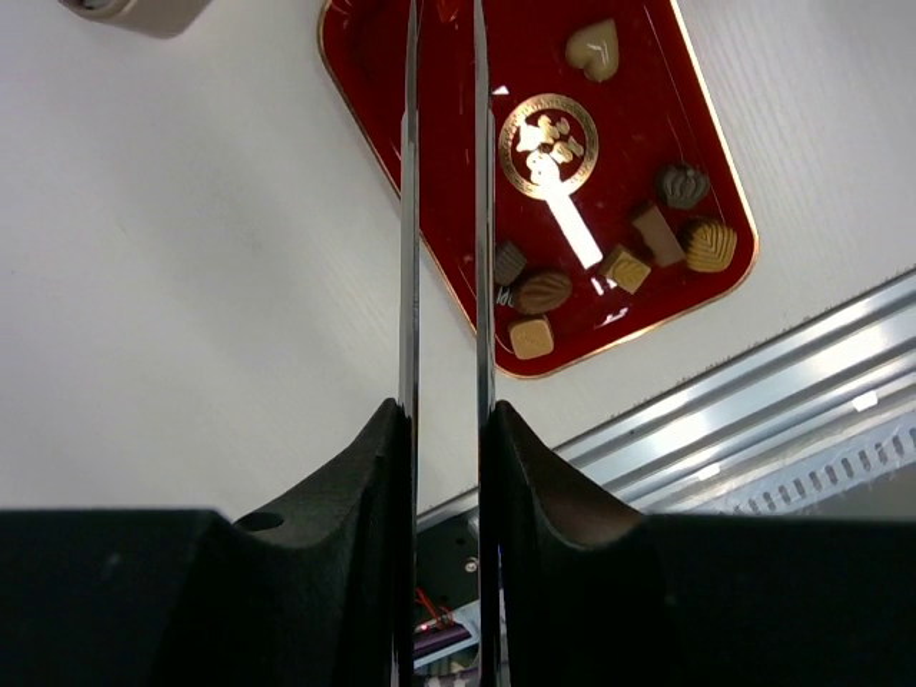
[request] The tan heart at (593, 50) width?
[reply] ~2.5 centimetres
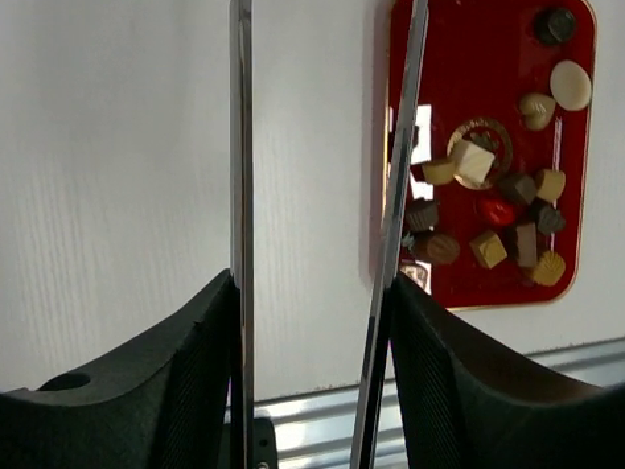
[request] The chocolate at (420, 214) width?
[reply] ~2.4 centimetres
